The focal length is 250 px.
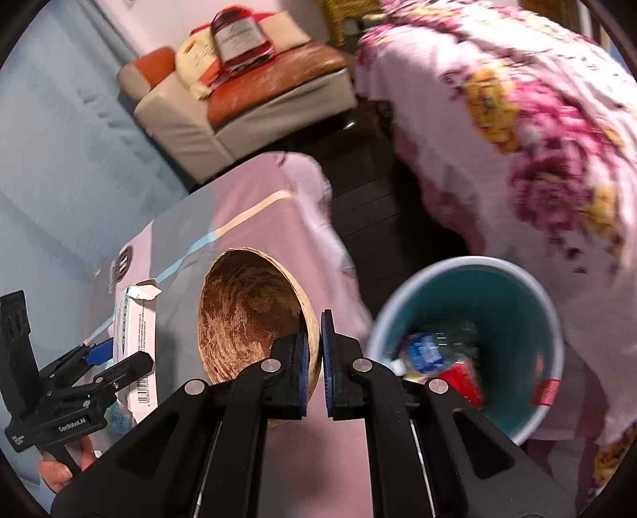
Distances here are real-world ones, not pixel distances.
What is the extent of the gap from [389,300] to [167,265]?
607 mm

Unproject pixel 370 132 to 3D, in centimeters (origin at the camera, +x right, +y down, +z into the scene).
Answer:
(27.8, -61.5, 108.1)

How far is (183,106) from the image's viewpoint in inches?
31.52

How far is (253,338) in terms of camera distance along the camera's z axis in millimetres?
156

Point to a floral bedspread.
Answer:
(538, 140)

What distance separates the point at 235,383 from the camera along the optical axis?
0.066 meters

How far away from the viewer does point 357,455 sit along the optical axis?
149 millimetres

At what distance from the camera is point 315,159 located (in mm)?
1112

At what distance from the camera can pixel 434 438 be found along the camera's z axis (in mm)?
46

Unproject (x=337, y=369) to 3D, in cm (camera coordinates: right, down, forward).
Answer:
(0.8, 3.8, 7.6)

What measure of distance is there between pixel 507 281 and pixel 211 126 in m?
1.136

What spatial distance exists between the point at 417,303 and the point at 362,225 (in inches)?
24.22

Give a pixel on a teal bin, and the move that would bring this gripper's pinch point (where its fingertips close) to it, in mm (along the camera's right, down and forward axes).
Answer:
(498,303), offset (239, 24, 122)

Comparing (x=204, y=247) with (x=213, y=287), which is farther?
(x=204, y=247)

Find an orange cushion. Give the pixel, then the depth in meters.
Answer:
(247, 92), 0.839 meters

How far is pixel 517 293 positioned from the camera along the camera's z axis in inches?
8.46

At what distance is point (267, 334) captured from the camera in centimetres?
15.3

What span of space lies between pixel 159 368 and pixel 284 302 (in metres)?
0.248

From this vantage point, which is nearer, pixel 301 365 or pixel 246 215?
pixel 301 365

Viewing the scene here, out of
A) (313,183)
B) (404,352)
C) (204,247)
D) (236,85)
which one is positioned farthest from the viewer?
(236,85)
